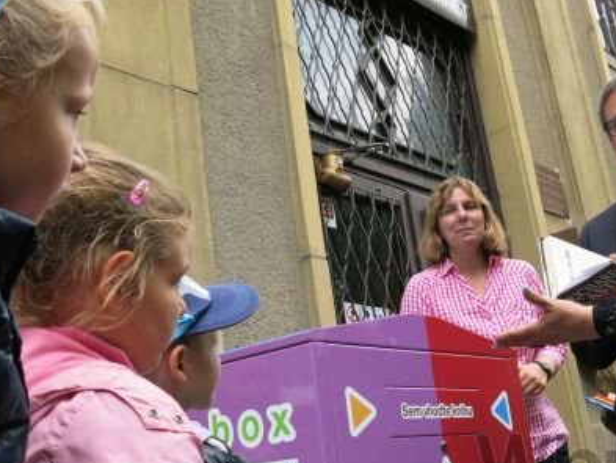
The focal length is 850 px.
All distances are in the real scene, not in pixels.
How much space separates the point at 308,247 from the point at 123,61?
46.3 inches

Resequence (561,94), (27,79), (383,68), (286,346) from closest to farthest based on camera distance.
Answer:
(27,79) → (286,346) → (383,68) → (561,94)

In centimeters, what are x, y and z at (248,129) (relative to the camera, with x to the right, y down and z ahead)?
(-28, -48, 397)

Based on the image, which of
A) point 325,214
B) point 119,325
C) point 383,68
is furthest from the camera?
point 383,68

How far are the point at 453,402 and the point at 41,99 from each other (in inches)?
75.4

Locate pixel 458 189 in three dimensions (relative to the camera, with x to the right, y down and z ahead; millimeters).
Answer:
(619, -174, 3542)

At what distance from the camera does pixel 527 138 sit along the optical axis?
6.38 m

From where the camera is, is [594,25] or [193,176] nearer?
[193,176]

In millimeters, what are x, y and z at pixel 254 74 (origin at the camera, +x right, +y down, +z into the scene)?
(-261, -764, 4146)

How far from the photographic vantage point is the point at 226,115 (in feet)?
12.8

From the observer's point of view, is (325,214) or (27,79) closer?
(27,79)

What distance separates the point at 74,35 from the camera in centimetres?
112

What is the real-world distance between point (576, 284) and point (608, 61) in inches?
264

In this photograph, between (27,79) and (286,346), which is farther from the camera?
(286,346)

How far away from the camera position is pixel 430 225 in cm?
359

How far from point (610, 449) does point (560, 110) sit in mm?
2692

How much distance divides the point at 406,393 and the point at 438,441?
178 mm

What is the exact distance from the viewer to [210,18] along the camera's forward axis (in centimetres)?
403

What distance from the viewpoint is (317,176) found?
15.2 feet

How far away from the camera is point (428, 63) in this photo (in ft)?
20.0

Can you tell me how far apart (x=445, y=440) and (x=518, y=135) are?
157 inches

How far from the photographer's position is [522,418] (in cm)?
297

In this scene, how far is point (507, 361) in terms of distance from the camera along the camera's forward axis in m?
2.97
